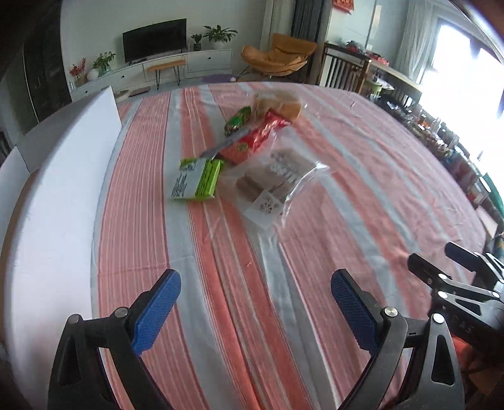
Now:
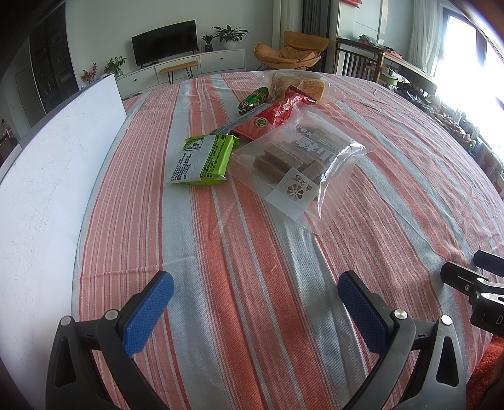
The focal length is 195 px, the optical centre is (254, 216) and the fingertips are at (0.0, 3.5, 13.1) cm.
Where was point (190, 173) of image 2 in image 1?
[187, 191]
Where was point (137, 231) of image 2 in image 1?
[146, 236]
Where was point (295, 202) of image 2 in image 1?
[266, 216]
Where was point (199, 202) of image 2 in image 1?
[194, 214]
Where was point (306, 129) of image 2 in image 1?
[278, 155]
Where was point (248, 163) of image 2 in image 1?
[231, 183]
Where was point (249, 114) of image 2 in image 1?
[233, 136]
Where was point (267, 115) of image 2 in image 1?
[248, 140]
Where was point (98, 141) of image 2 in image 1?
[100, 153]
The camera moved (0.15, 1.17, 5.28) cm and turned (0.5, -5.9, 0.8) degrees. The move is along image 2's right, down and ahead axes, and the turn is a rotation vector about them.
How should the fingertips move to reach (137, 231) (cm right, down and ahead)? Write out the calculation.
In image 1: (146, 236)
Lens distortion: large, but it has little effect on this depth
Without the rotation = (146, 236) rotated by (-0.5, 5.9, -0.8) degrees = (171, 238)
Parallax in x = 171 - 137 = 34 px
Pixels from centre = 171 - 254 = -83 px
Depth = (focal length · move right - pixels from centre · move ahead) / parallax = (195 · 0.15 - (-83) · 5.28) / 34 = (29.25 - (-438.24)) / 34 = 467.49 / 34 = 13.7 cm
Right of the camera ≈ -9.5 cm
Down from the camera ≈ 1.2 cm
Offset = (right, down, depth) - fingertips = (-9.5, 1.2, 13.7) - (0.0, 3.5, 13.1) = (-9.5, -2.3, 0.6) cm
Is that point where the fingertips would close? no
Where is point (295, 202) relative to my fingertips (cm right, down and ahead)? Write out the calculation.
In image 1: (266, 216)
Lens distortion: small
Without the rotation = (266, 216) rotated by (-0.5, 5.9, -0.8) degrees = (286, 217)
Parallax in y = 217 - 202 = 15 px
Pixels from centre = 217 - 216 = 1 px
Depth = (focal length · move down - pixels from centre · move ahead) / parallax = (195 · 1.17 - 1 · 5.28) / 15 = (228.15 - 5.28) / 15 = 222.87 / 15 = 14.9 cm
Right of the camera = (x - centre x) · depth / focal length = (295 - 254) · 14.9 / 195 = 3.1 cm
Down from the camera = (y - centre y) · depth / focal length = (202 - 216) · 14.9 / 195 = -1.1 cm
Offset = (right, down, depth) - fingertips = (3.1, -1.1, 14.9) - (0.0, 3.5, 13.1) = (3.1, -4.6, 1.8) cm
Is that point where the fingertips would close? no
